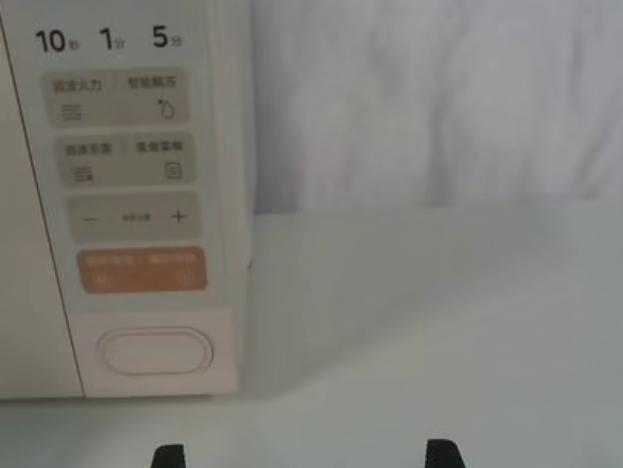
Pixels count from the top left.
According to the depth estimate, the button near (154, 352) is 29.3 centimeters from the camera.
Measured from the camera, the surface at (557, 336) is 38.0 centimeters away.
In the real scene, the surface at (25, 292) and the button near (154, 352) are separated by 6.7 centimeters, point to point.
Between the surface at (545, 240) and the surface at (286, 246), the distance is 21.3 centimeters.
